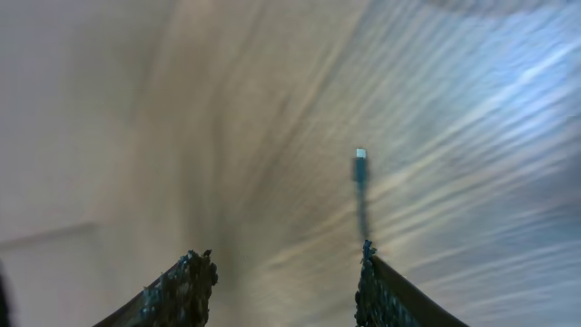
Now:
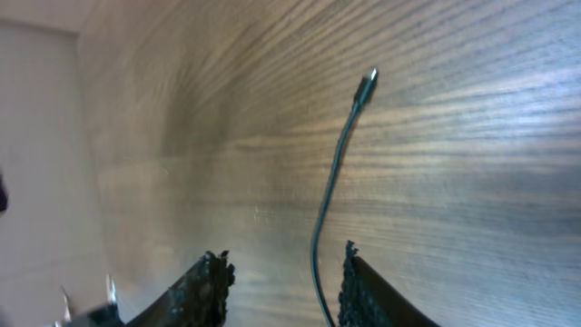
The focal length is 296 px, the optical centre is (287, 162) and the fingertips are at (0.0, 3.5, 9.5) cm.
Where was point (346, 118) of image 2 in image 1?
[355, 200]
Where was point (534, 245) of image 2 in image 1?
out of view
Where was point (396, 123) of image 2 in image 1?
[402, 186]
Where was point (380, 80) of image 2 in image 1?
[369, 155]
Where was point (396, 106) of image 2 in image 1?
[392, 170]
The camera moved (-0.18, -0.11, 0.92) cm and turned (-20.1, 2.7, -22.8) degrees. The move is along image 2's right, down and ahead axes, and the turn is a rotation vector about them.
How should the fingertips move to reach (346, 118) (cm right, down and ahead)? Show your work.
In image 1: (355, 200)
Lens distortion: small
Without the rotation = (355, 200) rotated by (20.1, -2.7, 22.8) degrees = (341, 119)
Shift in x = 341 - 346 = -5 px, too small to triangulate
Estimated depth ≈ 25.0 cm
Right of the camera = (x - centre x) × depth / focal length = (346 - 287) × 25.0 / 296 = 5.0 cm
Down from the camera = (y - centre y) × depth / focal length = (118 - 162) × 25.0 / 296 = -3.7 cm
Offset = (right, down, depth) - fingertips = (5.0, -3.7, 25.0) - (0.0, 3.5, 9.5) = (5.0, -7.2, 15.5) cm
Would closing now pinch that exact spot? no
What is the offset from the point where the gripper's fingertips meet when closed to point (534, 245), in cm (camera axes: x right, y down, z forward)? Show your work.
In image 1: out of view, so can't triangulate
Estimated depth ≈ 17.2 cm
Right of the camera ≈ 14.5 cm
Down from the camera ≈ 4.9 cm
Offset = (right, down, depth) - fingertips = (14.5, 4.9, 17.2) - (0.0, 3.5, 9.5) = (14.5, 1.4, 7.7) cm
Would closing now pinch that exact spot? no
